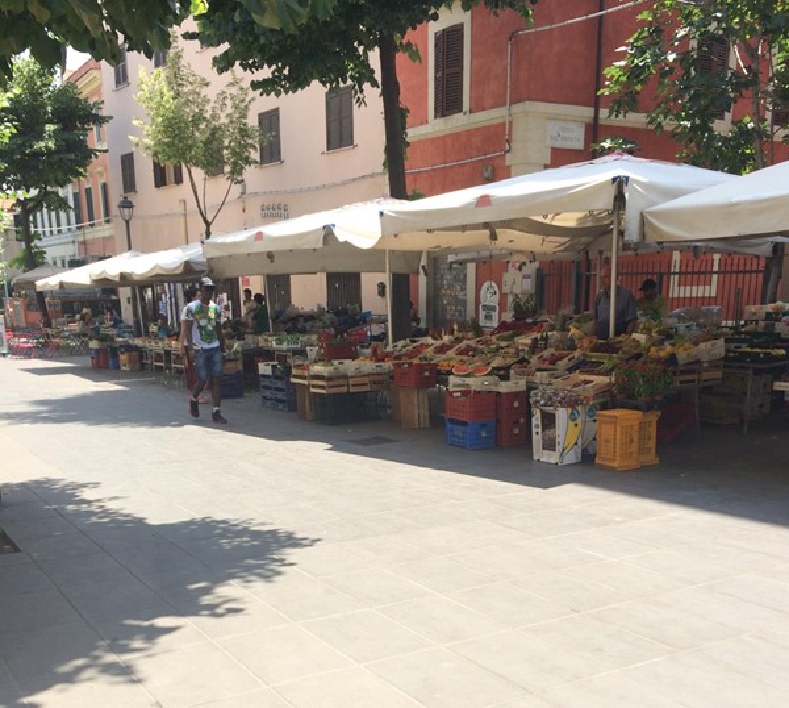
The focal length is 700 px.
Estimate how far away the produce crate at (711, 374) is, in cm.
794.5
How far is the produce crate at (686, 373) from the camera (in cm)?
767.6
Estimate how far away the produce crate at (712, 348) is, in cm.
783.4
